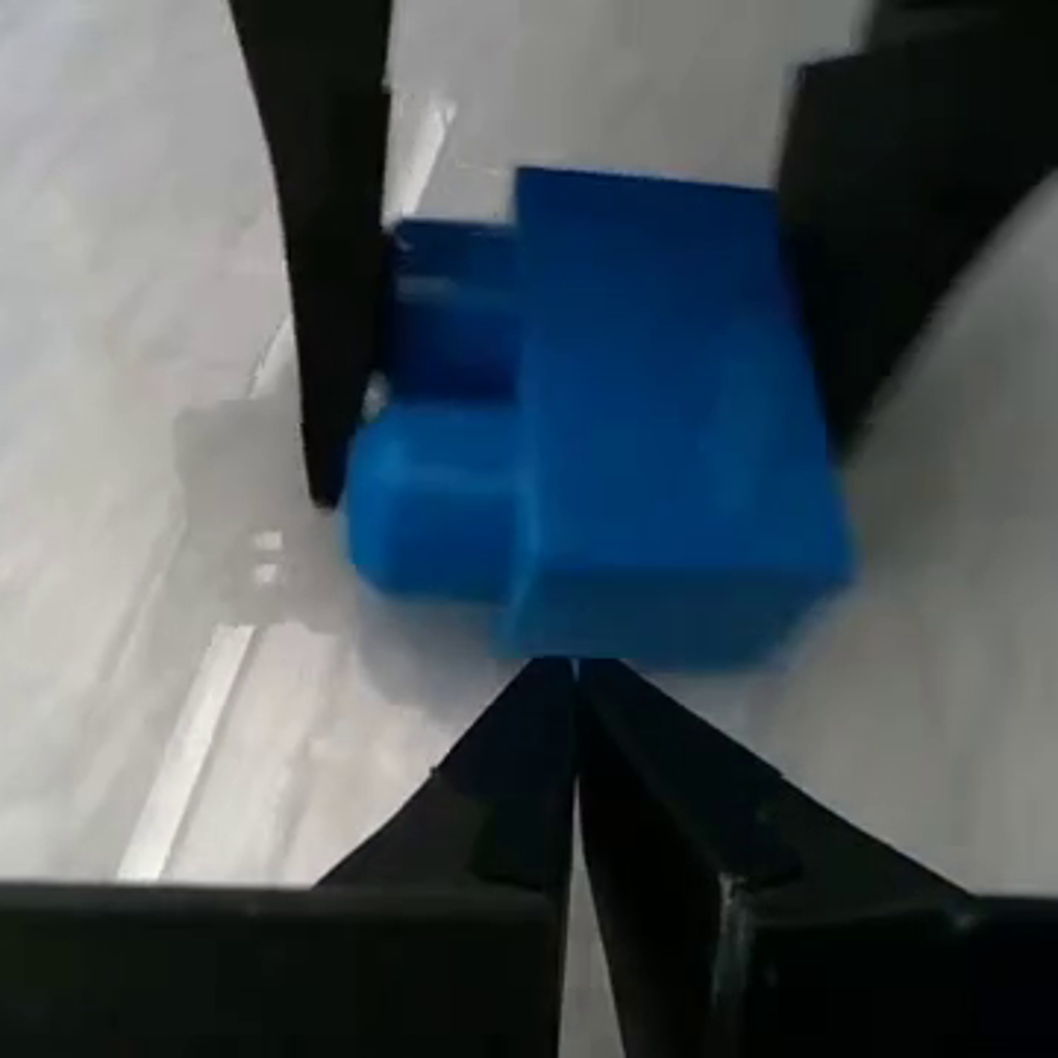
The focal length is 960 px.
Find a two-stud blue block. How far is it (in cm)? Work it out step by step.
Position in the image: (589, 483)
Opposite edges: (389, 401), (823, 433)
Span in the image = √((823 - 389)² + (433 - 401)²) = 435 px
Real span ≈ 5.5 cm
Depth = focal length × real span / span in the image = 960 × 5.5 / 435 = 12.1 cm
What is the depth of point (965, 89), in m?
0.115
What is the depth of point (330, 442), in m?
0.126
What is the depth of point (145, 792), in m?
0.120
